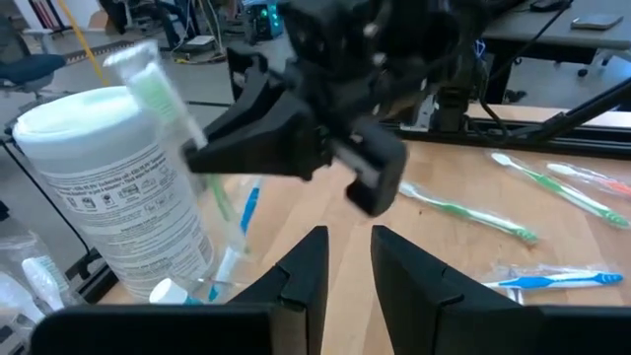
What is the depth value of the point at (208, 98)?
About 306.1 cm.
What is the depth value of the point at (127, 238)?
About 28.6 cm.
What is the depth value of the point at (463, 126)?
About 56.1 cm.
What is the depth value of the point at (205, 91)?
About 321.8 cm.
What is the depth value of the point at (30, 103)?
About 290.9 cm.
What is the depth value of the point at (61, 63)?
About 290.0 cm.
